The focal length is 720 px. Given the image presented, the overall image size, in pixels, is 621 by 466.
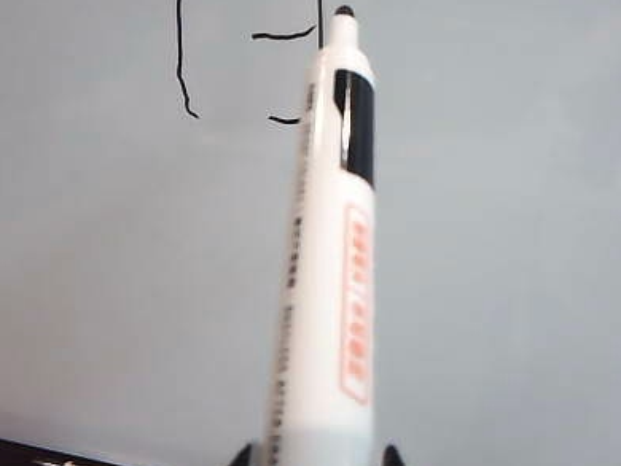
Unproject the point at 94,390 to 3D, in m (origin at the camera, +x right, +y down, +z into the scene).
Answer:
(-0.180, 0.132, 0.651)

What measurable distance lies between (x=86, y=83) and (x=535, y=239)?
0.315 meters

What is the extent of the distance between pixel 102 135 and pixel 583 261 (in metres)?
0.335

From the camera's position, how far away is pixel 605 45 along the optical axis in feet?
1.242

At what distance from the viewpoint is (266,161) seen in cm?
48.5

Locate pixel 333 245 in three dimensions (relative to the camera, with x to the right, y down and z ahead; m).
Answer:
(0.004, 0.002, 0.114)

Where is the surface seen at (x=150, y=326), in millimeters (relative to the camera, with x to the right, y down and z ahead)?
(-124, 73, 595)

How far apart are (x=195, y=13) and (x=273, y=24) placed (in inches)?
1.99

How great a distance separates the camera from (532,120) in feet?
1.354

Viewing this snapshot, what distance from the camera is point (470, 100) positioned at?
41.9 cm

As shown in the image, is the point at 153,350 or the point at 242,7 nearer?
the point at 242,7

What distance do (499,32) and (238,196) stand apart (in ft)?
0.693

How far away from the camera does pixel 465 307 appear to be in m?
0.494

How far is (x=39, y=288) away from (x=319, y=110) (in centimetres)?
53.0

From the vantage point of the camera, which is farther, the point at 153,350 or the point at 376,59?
the point at 153,350

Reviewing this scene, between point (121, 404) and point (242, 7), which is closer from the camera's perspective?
point (242, 7)

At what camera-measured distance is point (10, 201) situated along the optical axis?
1.887 feet

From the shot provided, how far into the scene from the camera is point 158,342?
60.0 cm

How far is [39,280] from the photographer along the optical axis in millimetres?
608

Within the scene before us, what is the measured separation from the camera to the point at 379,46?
16.56 inches

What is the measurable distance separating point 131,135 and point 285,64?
0.130 meters
